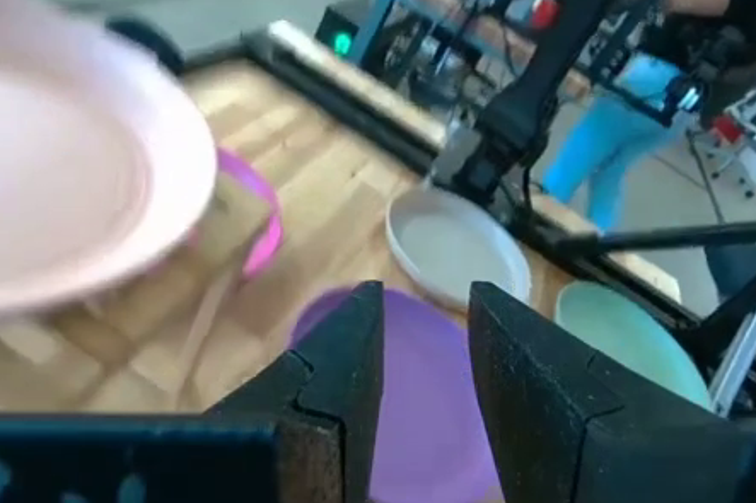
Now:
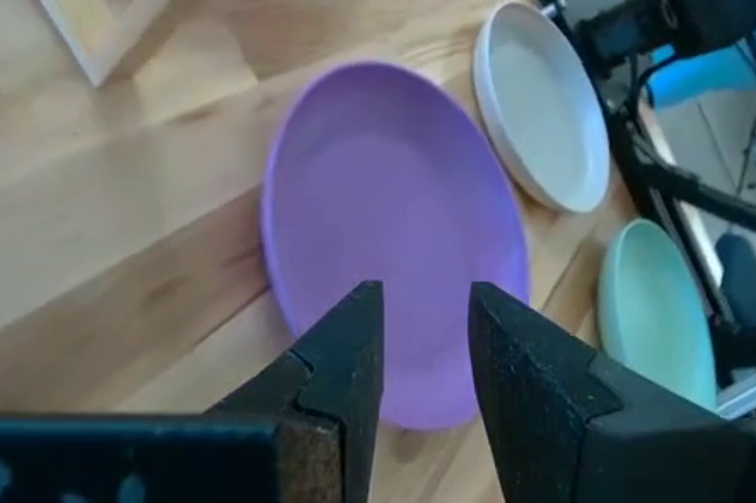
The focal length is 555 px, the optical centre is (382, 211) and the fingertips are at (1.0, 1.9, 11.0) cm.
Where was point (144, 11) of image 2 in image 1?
[197, 345]
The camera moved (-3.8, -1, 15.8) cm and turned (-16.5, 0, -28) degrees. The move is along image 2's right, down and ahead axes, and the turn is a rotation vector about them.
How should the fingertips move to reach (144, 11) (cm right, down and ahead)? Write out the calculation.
Match in image 1: (197, 345)
Lens distortion: small
With the camera's turn undone = (197, 345) rotated by (16.5, 0, 28) degrees = (195, 87)
Disparity in y = 87 - 11 = 76 px
Pixels from centre = 87 - 211 = -124 px
Depth = (focal length · move down - pixels from centre · move ahead) / disparity = (555 · (-1) - (-124) · 15.8) / 76 = (-555 - (-1959.2)) / 76 = 1404.2 / 76 = 18.5 cm
Right of the camera = (x - centre x) · depth / focal length = (144 - 382) · 18.5 / 555 = -7.9 cm
Down from the camera = (y - centre y) · depth / focal length = (11 - 211) · 18.5 / 555 = -6.7 cm
Offset = (right, down, depth) - fingertips = (-7.9, -6.7, 18.5) - (1.0, 1.9, 11.0) = (-8.9, -8.6, 7.5) cm
If I closed now, would that point be between the fingertips? no
